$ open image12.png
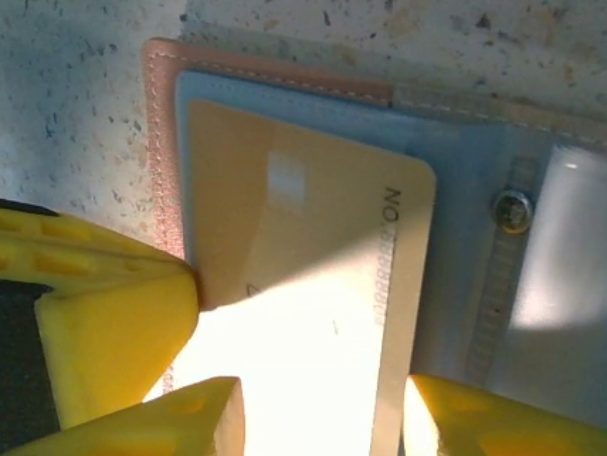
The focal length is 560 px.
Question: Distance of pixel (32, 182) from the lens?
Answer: about 17.3 cm

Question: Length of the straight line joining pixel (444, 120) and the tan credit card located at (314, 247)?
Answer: about 3.2 cm

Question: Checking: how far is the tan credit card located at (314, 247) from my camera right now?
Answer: about 10.0 cm

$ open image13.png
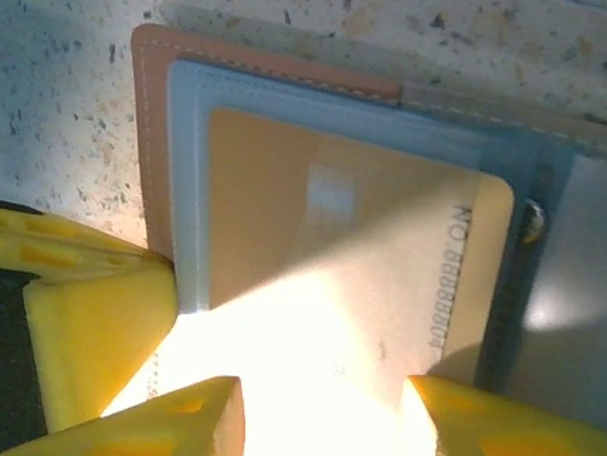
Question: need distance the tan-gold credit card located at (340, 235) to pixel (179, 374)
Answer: about 6.5 cm

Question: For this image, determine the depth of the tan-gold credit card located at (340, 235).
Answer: about 9.7 cm

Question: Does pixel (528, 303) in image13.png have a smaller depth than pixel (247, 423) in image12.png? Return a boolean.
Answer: true

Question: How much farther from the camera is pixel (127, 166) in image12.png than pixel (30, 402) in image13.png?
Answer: 4.4 cm

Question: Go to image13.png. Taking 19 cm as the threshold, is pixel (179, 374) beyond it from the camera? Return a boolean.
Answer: false

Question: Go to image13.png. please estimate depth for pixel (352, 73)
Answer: about 9.1 cm

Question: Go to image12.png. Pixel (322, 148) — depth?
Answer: about 9.3 cm

